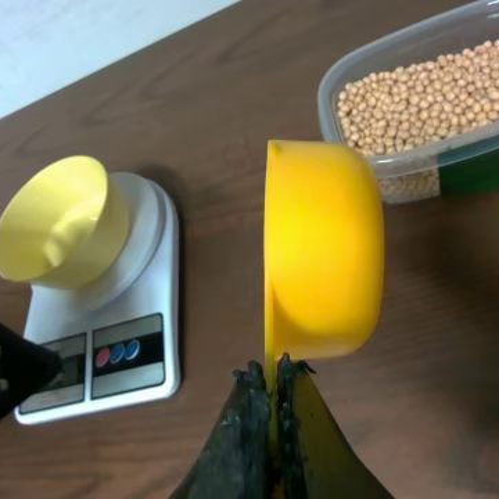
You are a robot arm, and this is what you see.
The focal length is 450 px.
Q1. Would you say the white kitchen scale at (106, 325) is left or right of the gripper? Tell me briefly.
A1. I'd say left.

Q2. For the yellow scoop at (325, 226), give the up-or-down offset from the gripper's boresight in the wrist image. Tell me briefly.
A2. 33 millimeters up in the tool frame.

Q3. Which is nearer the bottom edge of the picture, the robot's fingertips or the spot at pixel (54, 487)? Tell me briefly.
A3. The spot at pixel (54, 487) is closer to the bottom edge than the robot's fingertips.

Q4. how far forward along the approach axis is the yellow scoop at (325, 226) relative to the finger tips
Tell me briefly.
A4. It's 23 millimeters.

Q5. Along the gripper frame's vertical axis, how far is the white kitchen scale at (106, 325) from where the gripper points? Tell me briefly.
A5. Move 139 millimeters down.

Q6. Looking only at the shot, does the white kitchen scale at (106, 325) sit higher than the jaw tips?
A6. Yes.

